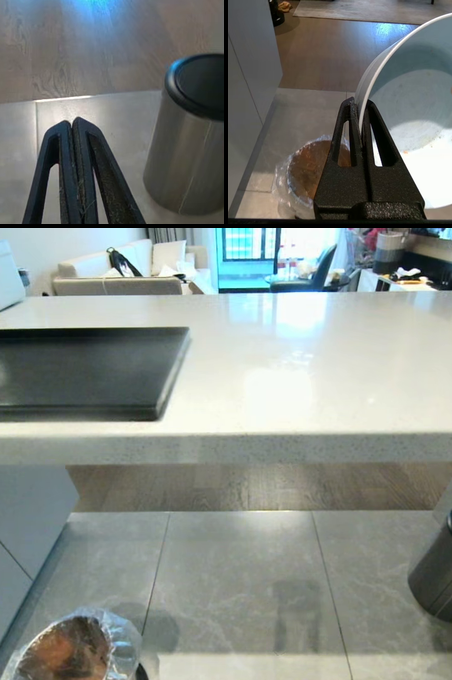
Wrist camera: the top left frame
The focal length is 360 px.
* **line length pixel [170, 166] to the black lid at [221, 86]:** 191 mm.
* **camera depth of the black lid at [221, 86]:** 737 mm.
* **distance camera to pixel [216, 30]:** 1027 mm.
